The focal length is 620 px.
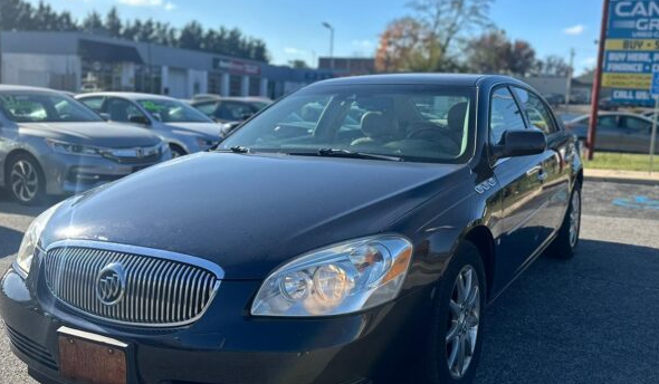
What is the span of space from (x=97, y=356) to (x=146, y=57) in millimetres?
47880

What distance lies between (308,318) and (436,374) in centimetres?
75

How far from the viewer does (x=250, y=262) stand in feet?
7.55

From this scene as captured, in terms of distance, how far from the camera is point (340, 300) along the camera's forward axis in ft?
7.47

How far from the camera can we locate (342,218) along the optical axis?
8.26 feet

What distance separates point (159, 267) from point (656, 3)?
48.9 ft

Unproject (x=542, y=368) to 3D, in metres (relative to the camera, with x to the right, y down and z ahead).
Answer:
(1.16, 0.96, 3.34)

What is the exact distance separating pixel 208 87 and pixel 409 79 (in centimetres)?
5222

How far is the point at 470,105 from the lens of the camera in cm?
373

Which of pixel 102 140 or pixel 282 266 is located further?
pixel 102 140

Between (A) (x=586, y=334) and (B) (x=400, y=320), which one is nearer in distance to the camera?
(B) (x=400, y=320)

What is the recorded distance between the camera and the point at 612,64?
14672 mm

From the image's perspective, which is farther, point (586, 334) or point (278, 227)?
point (586, 334)

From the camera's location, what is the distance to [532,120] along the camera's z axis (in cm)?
478

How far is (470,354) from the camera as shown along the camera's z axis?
3.04m

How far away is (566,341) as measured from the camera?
3740 mm

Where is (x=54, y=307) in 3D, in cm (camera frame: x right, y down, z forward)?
(-109, 46, 256)

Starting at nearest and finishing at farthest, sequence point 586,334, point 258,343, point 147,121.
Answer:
point 258,343, point 586,334, point 147,121

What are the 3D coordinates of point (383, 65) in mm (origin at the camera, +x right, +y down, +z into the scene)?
(6184, -14429, 70365)

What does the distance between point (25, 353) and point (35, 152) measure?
588 cm

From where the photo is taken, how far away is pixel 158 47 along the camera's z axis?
48016 millimetres

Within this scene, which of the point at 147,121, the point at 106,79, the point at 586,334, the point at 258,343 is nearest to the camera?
the point at 258,343

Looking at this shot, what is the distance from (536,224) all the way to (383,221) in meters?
2.17
